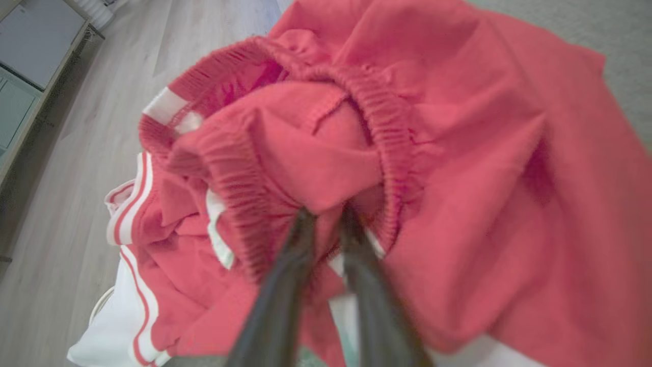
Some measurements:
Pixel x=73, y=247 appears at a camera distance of 0.92 m.
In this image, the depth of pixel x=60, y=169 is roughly 1.23 m.
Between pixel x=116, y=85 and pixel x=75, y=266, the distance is 1.09 m.
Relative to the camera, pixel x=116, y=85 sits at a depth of 1.41 m.
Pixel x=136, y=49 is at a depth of 1.54 m.
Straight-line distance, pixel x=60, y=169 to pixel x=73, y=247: 0.61 m.
